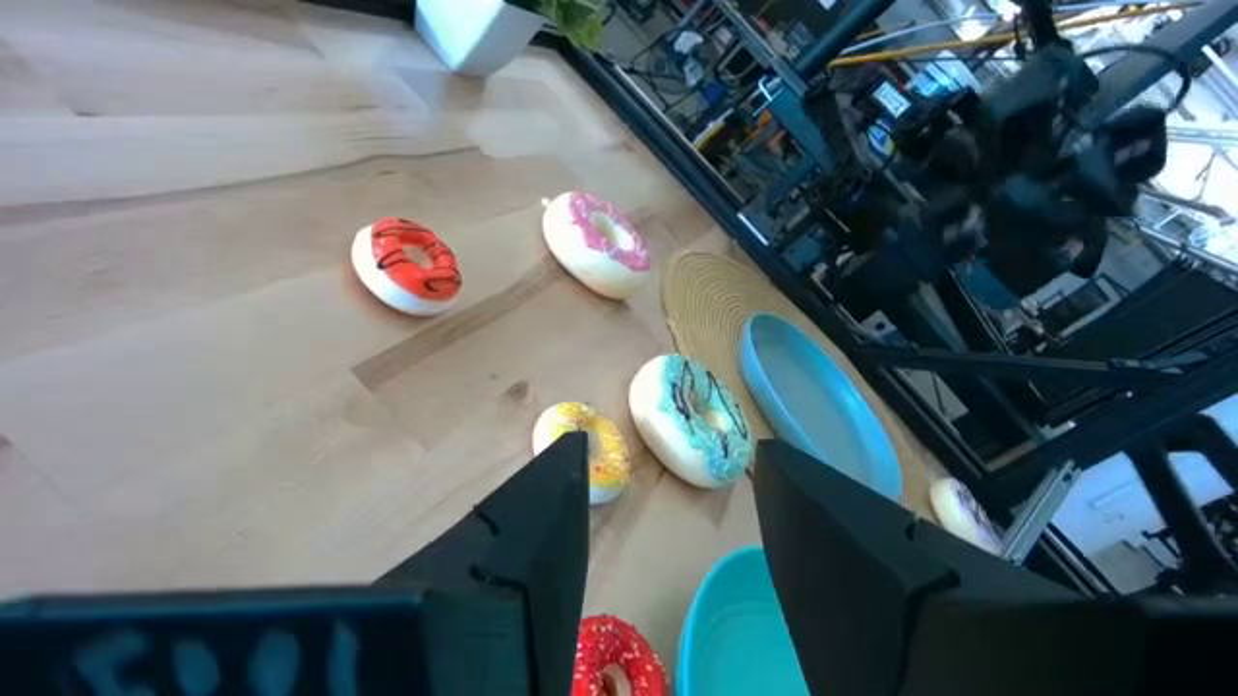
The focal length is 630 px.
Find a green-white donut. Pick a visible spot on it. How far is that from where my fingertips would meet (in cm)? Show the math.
Where the fingertips would meet: at (682, 463), depth ~ 11.0 cm
Green-white donut: at (691, 420), depth ~ 34.9 cm
Ahead = object depth - fingertip depth = 34.9 - 11.0 = 23.9 cm
Right of the fingertips ~ 2.7 cm
Down from the fingertips ~ 1.8 cm
Total distance = sqrt(ahead**2 + right**2 + down**2) = sqrt(23.9**2 + 2.7**2 + 1.8**2) = 24.1 cm
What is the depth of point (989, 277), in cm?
53.5
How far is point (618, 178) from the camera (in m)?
0.609
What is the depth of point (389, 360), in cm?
26.6
